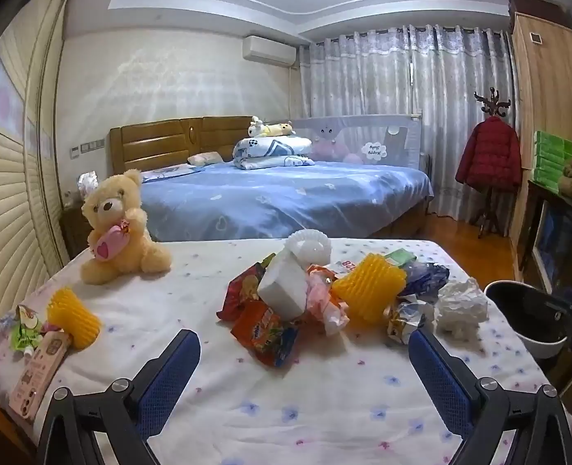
Query: Estimate the distance between the camera and the white foam block at x=282, y=291. In millimeters, please. Use a full sentence.
Result: The camera depth at the white foam block at x=282, y=291 is 268 millimeters.
Query: Depth estimate for the blue bed at x=284, y=199, please. In millimeters, please. Use a full sentence.
Result: Measured from the camera, the blue bed at x=284, y=199 is 740 millimeters away.
Query: Depth reading at the orange snack wrapper at x=270, y=336 in millimeters? Use a full sentence.
Result: The distance from the camera to the orange snack wrapper at x=270, y=336 is 258 millimeters.
